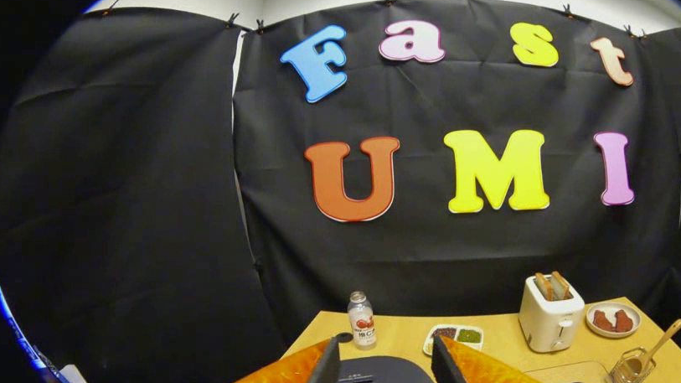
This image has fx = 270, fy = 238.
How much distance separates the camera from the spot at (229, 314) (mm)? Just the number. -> 802
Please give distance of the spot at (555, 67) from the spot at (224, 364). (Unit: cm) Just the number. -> 167.5
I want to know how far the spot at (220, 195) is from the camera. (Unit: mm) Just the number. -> 875
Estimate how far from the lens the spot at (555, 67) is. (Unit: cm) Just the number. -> 60.1
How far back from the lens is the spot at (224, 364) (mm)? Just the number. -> 712
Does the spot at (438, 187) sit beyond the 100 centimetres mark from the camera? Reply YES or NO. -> NO
